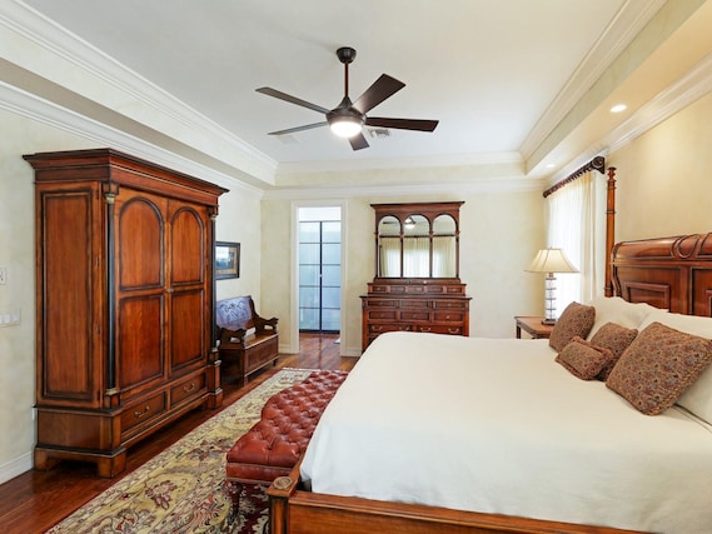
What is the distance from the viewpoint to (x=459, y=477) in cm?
141

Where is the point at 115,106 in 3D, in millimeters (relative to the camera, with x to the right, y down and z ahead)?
(-1753, -1173, 2804)

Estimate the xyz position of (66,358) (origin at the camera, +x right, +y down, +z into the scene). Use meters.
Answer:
(-1.94, 0.61, 2.59)

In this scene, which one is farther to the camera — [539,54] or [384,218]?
[384,218]

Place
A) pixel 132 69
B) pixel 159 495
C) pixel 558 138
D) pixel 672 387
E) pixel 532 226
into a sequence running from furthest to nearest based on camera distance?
pixel 532 226 > pixel 558 138 > pixel 132 69 > pixel 159 495 > pixel 672 387

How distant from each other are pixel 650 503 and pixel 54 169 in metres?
3.63

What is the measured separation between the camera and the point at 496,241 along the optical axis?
5.12 meters

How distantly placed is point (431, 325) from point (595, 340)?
2.78 meters

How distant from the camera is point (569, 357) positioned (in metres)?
2.16

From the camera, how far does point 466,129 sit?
3928 millimetres

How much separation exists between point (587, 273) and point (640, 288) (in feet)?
3.42

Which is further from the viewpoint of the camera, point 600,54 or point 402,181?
point 402,181

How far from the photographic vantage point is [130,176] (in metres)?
2.67

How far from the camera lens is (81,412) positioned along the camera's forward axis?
8.35ft

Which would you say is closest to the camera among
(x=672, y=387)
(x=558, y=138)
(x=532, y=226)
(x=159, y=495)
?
(x=672, y=387)

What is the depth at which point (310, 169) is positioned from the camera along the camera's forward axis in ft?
17.6

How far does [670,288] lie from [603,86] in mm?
1395

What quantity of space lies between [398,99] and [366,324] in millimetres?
2916

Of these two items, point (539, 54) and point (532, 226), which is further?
point (532, 226)

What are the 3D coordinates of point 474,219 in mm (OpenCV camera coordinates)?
(1679, -668, 5175)

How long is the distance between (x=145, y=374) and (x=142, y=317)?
44cm

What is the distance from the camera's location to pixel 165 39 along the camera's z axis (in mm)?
2418

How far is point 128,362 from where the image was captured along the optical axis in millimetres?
2710
